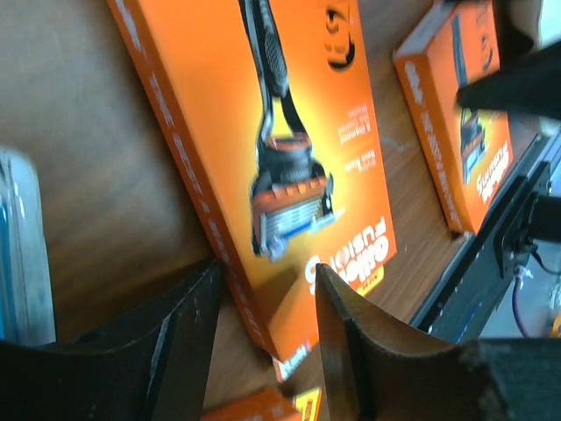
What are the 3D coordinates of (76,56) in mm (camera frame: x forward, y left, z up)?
(106, 66, 49)

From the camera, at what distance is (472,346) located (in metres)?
0.033

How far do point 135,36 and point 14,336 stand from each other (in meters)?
0.099

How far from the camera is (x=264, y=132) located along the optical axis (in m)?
0.130

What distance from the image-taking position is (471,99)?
5.37 inches

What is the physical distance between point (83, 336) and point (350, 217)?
0.130 metres

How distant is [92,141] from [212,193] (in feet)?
0.140

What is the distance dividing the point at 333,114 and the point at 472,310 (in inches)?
13.69

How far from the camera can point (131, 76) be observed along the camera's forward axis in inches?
4.62

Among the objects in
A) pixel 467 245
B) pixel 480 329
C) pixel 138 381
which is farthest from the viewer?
pixel 480 329

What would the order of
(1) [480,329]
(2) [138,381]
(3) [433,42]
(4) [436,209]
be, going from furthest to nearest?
1. (1) [480,329]
2. (4) [436,209]
3. (3) [433,42]
4. (2) [138,381]

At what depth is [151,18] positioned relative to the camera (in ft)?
0.319

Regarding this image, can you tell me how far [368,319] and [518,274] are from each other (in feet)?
1.692

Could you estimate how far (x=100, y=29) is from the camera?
0.109m

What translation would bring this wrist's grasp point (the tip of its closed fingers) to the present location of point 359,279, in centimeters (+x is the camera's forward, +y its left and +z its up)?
(4.2, -4.9, -1.2)

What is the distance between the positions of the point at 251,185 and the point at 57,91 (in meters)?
0.068

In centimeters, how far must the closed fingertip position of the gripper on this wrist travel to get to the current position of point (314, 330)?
4.5

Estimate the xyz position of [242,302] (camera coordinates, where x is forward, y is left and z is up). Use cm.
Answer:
(15.2, 1.9, -3.9)

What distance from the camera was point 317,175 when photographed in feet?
0.504

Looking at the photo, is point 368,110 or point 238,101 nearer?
point 238,101

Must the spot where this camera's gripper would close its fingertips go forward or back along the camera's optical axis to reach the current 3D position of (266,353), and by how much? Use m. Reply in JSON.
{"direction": "forward", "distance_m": 0.036}

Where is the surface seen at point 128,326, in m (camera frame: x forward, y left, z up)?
(0.079, 0.037, -0.026)

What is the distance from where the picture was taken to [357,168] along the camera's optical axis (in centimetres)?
17.2

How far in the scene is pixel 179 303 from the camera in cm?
9.5

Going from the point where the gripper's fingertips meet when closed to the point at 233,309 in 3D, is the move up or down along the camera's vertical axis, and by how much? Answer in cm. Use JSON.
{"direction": "down", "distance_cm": 2.2}

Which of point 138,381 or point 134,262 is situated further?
point 134,262

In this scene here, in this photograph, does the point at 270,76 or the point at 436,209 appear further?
the point at 436,209
